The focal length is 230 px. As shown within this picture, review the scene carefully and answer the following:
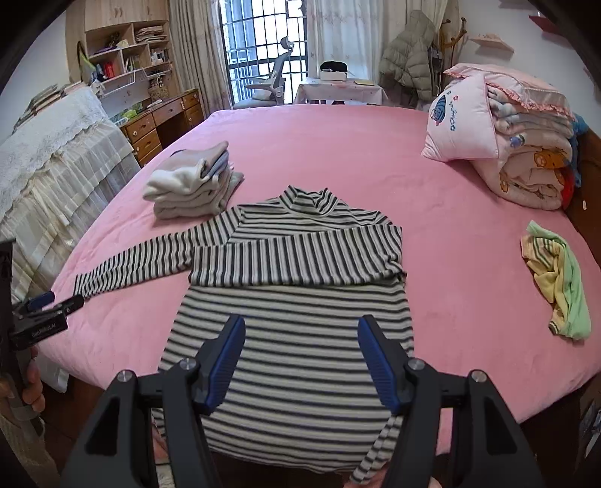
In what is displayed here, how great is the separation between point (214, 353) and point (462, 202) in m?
0.783

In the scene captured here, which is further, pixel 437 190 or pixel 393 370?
pixel 437 190

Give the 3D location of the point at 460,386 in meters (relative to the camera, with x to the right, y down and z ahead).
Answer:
(0.060, 0.048, 0.061)

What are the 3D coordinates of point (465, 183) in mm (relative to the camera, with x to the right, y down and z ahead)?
(609, -282, 664)

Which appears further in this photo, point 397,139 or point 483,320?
point 397,139

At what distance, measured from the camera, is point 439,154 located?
0.742 metres

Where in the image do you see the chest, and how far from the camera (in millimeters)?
(297,259), 461 millimeters

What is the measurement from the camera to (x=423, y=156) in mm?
786

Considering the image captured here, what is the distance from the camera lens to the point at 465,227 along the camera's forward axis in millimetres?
519

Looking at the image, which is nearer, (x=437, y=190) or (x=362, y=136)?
(x=437, y=190)

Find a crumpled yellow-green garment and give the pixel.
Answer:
(560,277)

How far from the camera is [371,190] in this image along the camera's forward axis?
0.620m

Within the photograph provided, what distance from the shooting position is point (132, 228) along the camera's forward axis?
569 millimetres

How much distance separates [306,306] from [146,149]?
1.856m

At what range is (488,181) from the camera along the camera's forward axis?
2.069 feet

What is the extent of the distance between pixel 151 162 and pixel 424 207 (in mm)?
1134

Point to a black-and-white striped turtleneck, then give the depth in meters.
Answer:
(301, 300), 0.404 meters

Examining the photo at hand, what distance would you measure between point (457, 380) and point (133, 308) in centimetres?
54.3

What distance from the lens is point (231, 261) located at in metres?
0.464

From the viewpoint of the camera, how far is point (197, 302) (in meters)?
0.404
